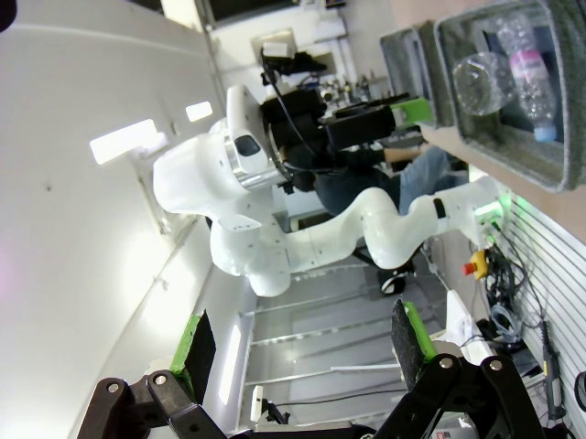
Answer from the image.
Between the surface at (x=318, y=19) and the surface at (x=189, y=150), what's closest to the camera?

the surface at (x=189, y=150)

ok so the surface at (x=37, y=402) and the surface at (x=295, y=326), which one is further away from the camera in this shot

the surface at (x=295, y=326)

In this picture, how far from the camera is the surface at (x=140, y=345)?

2.03 m

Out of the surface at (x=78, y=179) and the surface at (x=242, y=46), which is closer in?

the surface at (x=78, y=179)

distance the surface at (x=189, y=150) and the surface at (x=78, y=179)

1.97 m

